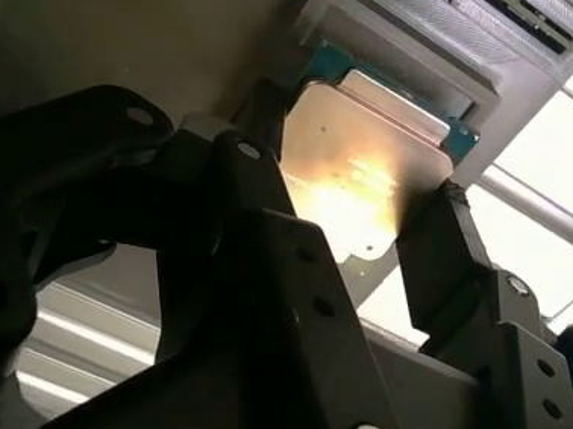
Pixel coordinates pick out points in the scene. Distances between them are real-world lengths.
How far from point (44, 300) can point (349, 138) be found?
0.151m

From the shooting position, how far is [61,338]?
0.244m

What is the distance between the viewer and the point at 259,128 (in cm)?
13.0

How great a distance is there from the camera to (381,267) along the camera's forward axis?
0.673ft

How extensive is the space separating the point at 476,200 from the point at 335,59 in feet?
0.293

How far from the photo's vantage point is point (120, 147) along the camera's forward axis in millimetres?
99

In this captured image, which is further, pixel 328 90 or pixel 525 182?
pixel 525 182

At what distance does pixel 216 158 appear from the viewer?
0.108m

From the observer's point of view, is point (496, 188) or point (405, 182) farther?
point (496, 188)

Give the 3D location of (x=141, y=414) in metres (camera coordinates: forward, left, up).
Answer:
(0.066, 0.015, -0.021)

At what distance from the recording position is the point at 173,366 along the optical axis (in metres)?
0.074

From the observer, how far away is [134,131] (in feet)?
0.341

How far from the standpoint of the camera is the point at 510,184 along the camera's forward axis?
19.2 centimetres

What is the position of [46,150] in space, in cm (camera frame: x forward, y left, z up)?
(9.0, 3.5, 0.9)

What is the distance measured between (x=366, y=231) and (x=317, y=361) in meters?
0.084

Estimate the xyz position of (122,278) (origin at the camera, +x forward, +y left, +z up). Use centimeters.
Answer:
(21.5, 5.7, -2.2)

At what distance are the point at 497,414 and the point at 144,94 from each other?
13.0 cm

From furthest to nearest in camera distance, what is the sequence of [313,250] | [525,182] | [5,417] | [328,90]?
[525,182], [328,90], [313,250], [5,417]

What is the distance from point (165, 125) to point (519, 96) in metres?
0.104

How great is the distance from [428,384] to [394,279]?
132mm

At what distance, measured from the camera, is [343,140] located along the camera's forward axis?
13.7 centimetres

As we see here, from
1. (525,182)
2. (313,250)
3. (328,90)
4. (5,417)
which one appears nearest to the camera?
(5,417)

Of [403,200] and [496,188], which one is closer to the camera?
[403,200]
